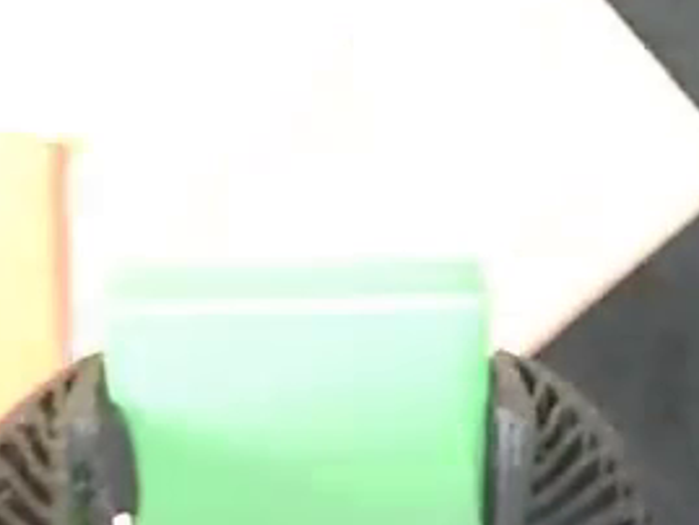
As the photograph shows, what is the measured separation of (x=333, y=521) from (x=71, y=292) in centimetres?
5.6

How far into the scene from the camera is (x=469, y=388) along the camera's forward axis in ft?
0.377

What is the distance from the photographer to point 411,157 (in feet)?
0.510

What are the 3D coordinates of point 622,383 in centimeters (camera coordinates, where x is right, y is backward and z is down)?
(3.9, -17.0, 1.7)

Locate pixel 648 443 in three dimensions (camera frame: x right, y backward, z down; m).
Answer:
(0.044, -0.174, 0.026)

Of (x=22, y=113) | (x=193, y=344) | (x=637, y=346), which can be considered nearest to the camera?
(x=193, y=344)

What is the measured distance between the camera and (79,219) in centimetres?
15.4

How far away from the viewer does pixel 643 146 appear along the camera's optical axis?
0.158 metres

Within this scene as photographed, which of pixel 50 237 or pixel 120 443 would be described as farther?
pixel 50 237

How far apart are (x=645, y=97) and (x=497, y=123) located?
0.020 metres

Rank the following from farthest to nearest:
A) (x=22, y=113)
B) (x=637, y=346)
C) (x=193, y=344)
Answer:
1. (x=637, y=346)
2. (x=22, y=113)
3. (x=193, y=344)

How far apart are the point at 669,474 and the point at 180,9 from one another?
0.097 meters

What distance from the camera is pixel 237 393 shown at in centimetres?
11.5

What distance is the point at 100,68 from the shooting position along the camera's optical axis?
0.147m

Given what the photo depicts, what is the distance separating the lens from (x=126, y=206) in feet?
0.505

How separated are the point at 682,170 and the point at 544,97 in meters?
0.022

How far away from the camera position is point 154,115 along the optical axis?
0.492ft

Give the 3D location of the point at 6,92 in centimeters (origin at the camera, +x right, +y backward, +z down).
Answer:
(-4.3, -14.6, -2.1)

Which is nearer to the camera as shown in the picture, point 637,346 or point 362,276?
point 362,276

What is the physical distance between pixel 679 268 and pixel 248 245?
6.0 cm

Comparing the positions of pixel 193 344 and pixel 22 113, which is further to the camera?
pixel 22 113

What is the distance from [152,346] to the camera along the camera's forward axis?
0.114 m

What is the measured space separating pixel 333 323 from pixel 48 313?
56mm
